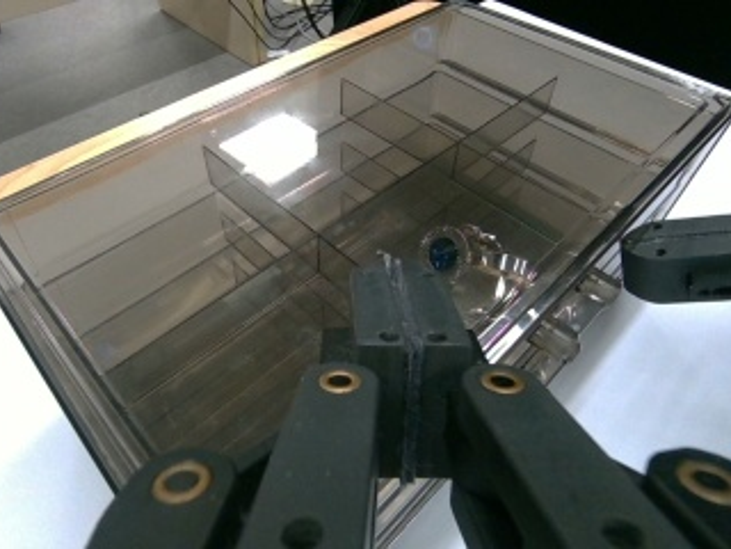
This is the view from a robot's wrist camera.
### What is the distance between the camera and point (209, 390) (mm)?
Its depth is about 202 millimeters.

### How far is point (558, 193) away from point (350, 56) (mm)?
Close to 123 millimeters.

### For this image, determine the depth of point (350, 56). Give it in mm.
Close to 223 millimeters.

### What distance separates point (382, 69) from point (622, 152) (mm)?
Approximately 115 millimeters.

